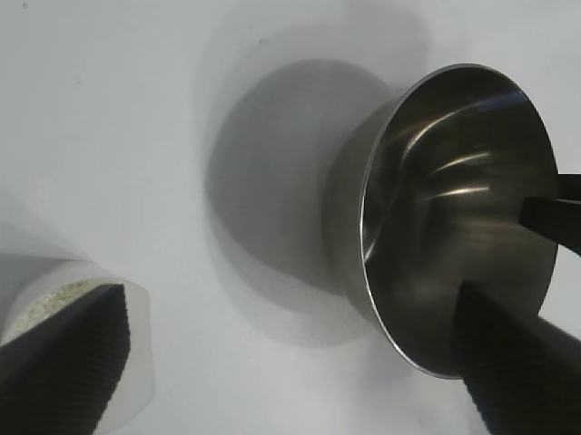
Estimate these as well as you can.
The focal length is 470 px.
<question>Let me know the depth of the spot at column 232, row 239.</question>
<answer>~13.3 inches</answer>
<question>Let me know the depth of the rice container at column 436, row 208.</question>
<answer>~15.0 inches</answer>
<question>Let me know the depth of the spot at column 8, row 170.</question>
<answer>~10.4 inches</answer>
